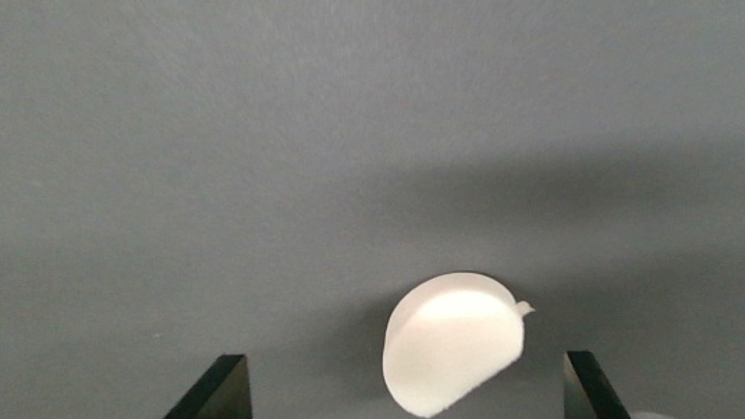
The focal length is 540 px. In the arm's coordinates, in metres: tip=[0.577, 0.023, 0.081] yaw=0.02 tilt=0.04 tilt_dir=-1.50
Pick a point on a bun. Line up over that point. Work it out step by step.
Bun: pixel (453, 341)
Spot straight below the gripper: (419, 303)
Offset right in the image ~ 0.015 m
Offset up in the image ~ -0.015 m
Image right, in the arm's axes = (cos(yaw), sin(yaw)) = (cos(0.02), sin(0.02)) = (1.000, 0.020)
Image up, in the arm's axes = (-sin(yaw), cos(yaw)) = (-0.020, 1.000)
Move = offset right * image right + offset up * image up = 0.015 * (1.000, 0.020) + (-0.015) * (-0.020, 1.000) = (0.015, -0.015) m
Goal = tip + move = (0.577, 0.023) + (0.015, -0.015) = (0.592, 0.008) m
Distance to move = sqrt(0.015**2 + (-0.015)**2) = 0.021 m
Lined up before moving (within 0.02 m)? 0.021 >= 0.02, so no
